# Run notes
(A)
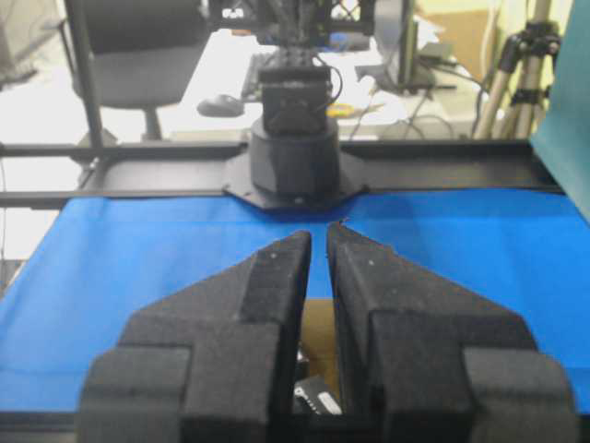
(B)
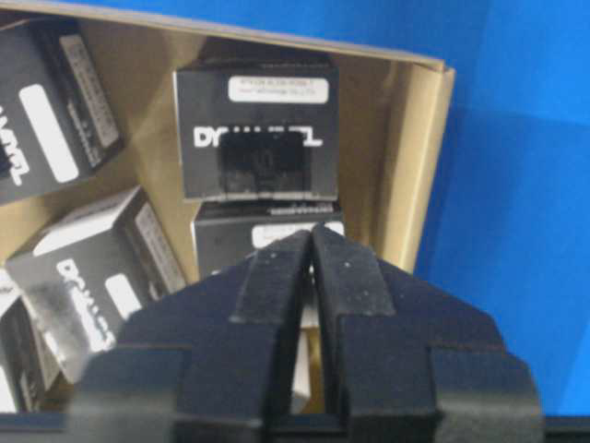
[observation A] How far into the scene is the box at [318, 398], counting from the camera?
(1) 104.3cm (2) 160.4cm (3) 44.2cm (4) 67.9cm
(3) 44.2cm
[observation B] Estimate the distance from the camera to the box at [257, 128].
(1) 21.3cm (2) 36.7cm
(1) 21.3cm
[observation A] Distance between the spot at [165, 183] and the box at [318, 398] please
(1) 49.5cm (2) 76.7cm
(1) 49.5cm
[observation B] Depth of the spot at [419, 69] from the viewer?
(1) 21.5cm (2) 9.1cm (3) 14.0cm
(1) 21.5cm
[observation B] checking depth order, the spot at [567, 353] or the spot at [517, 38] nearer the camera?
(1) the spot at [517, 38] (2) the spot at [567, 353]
(1) the spot at [517, 38]
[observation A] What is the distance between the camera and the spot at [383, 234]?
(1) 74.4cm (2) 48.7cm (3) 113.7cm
(1) 74.4cm
